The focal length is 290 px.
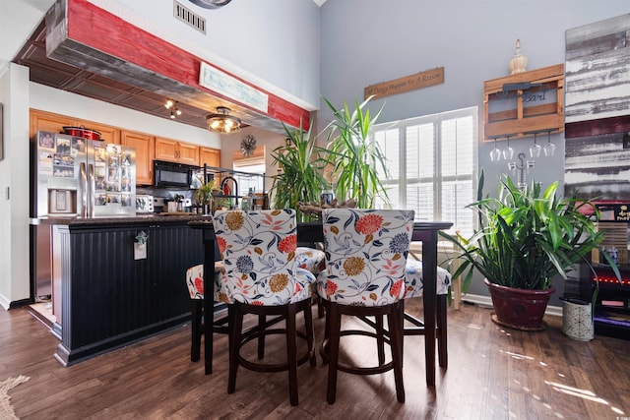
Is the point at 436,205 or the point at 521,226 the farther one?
the point at 436,205

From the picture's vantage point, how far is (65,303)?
1859mm

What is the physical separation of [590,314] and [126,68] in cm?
401

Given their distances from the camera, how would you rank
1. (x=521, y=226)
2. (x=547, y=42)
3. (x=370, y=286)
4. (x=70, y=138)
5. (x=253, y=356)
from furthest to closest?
(x=70, y=138) → (x=547, y=42) → (x=521, y=226) → (x=253, y=356) → (x=370, y=286)

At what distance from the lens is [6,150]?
2.96 meters

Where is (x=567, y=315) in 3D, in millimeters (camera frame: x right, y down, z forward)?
(1929, 805, 2191)

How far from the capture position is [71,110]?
385cm

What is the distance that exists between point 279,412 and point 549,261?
7.55 ft

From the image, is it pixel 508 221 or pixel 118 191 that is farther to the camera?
pixel 118 191

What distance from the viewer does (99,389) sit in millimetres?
1538

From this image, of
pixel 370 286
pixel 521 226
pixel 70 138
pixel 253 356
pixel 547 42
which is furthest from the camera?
pixel 70 138

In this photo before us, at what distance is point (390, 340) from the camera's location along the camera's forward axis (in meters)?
1.43

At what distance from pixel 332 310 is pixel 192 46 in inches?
102

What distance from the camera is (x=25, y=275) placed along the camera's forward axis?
2.99m

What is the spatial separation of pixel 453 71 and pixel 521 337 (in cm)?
270

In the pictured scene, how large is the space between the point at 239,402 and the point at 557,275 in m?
2.90

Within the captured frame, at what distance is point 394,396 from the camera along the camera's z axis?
1467mm

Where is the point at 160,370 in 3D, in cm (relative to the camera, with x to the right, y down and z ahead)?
(-93, 96, 172)

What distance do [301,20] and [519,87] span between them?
9.31 ft

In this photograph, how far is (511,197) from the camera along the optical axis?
244 centimetres

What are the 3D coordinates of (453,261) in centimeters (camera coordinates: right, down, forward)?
(141, 52, 293)

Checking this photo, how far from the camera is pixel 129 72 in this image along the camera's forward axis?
2355 millimetres

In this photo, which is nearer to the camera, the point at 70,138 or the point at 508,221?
the point at 508,221
